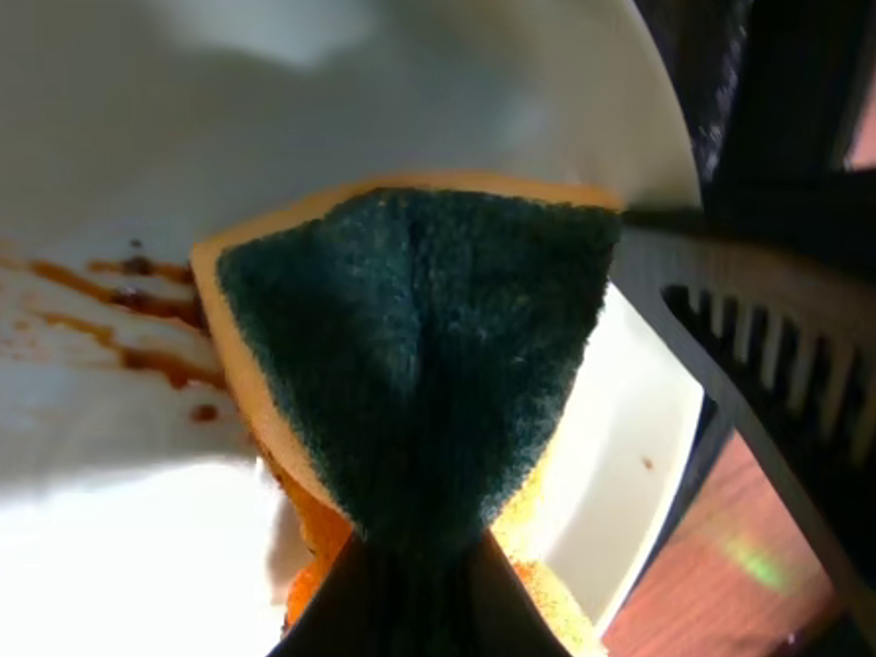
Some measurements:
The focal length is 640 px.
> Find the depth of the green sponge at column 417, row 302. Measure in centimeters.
7.3 centimeters
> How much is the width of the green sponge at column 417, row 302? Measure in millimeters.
40 millimeters
